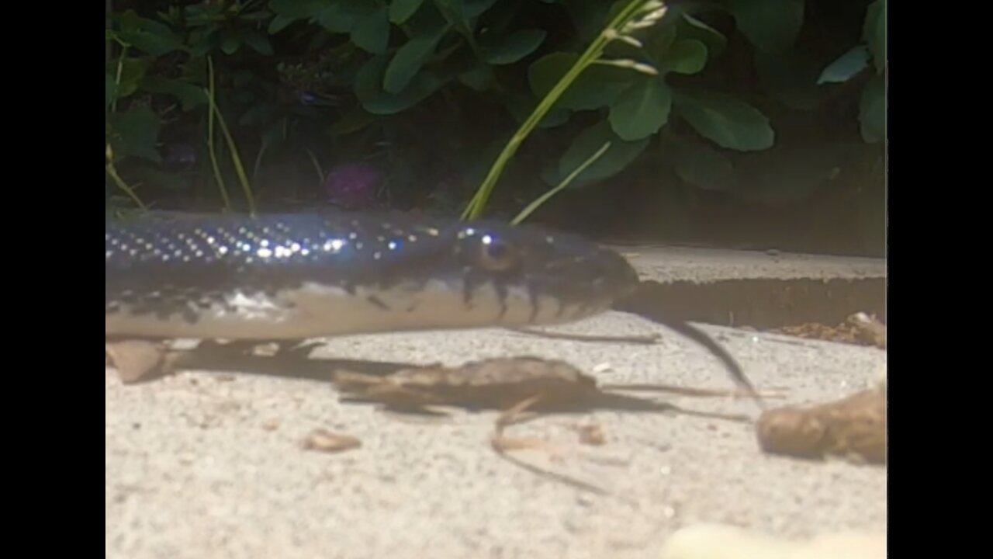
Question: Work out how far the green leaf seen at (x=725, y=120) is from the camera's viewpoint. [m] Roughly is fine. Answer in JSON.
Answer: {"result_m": 0.40}

